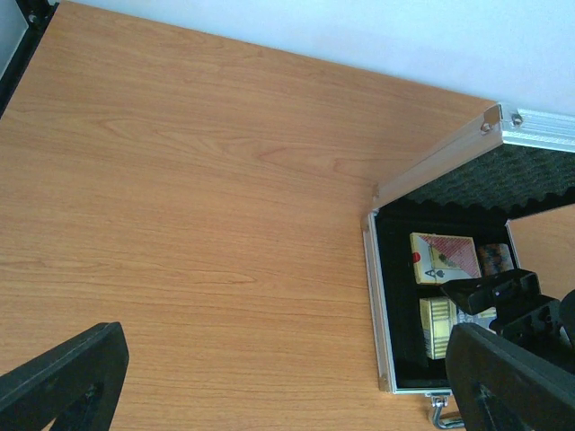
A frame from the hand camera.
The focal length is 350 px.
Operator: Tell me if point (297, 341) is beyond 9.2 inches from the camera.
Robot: yep
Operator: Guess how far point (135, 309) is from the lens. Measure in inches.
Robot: 14.2
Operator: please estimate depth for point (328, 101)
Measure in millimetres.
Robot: 538
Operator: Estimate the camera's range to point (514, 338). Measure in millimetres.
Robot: 285
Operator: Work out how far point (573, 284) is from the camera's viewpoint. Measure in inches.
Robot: 19.8
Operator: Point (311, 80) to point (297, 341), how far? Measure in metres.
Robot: 0.386
